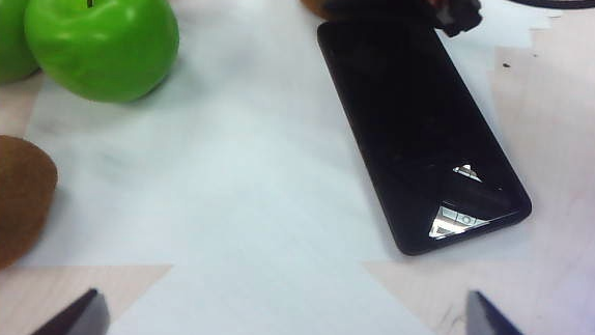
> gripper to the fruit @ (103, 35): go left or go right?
left
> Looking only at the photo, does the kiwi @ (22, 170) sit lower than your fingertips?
no
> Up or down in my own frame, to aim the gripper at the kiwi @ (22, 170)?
down
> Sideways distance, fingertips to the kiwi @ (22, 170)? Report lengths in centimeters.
left by 14.5 centimeters
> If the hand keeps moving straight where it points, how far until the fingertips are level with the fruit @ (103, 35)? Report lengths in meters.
about 0.172 meters
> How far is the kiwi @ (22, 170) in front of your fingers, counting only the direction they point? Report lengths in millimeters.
about 126 millimeters
